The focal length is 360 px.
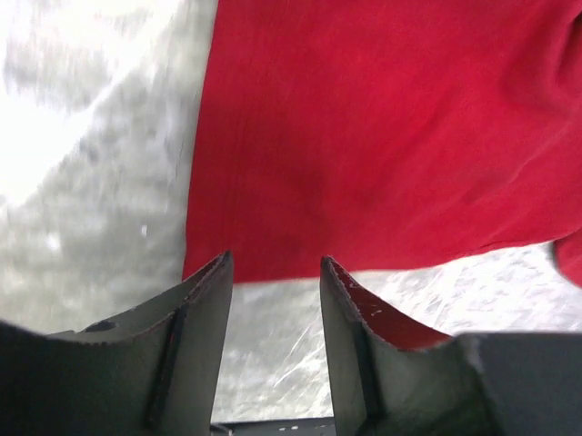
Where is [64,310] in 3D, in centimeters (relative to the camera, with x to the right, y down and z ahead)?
(-10.0, 4.0, 15.6)

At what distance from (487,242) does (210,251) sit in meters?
0.209

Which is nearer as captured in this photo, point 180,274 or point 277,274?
point 180,274

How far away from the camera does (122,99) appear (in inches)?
5.28

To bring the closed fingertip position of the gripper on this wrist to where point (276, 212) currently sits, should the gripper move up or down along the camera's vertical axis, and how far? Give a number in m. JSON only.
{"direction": "up", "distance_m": 0.022}

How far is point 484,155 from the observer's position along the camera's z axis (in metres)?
0.215

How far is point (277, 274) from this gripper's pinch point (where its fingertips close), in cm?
5.1

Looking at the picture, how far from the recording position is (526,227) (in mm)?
277

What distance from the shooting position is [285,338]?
0.221 m

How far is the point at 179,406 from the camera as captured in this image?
3.22 inches

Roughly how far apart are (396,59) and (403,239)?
0.109 m

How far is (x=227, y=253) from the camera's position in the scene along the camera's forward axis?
0.152 m

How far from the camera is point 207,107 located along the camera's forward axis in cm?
14.7

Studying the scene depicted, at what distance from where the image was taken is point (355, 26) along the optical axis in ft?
0.516

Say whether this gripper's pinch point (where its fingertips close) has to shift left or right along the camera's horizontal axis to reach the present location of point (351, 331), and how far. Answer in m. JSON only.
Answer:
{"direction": "right", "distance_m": 0.019}

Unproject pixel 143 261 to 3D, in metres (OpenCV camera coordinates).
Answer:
(-0.067, 0.019, 0.163)

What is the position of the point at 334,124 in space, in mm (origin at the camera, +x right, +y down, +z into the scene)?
(22, -47, 175)

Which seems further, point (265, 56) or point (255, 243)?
point (255, 243)

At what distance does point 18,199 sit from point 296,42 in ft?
0.413

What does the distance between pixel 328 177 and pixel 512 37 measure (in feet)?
0.405

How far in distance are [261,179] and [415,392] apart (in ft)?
0.444

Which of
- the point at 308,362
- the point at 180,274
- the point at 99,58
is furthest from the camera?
the point at 308,362

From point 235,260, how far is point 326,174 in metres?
0.064

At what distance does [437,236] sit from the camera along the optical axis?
0.240 metres

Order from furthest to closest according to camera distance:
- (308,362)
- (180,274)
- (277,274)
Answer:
1. (308,362)
2. (277,274)
3. (180,274)

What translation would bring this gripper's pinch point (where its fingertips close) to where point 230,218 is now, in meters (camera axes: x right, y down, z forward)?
(-0.023, -0.019, 0.023)

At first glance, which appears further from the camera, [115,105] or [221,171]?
[221,171]
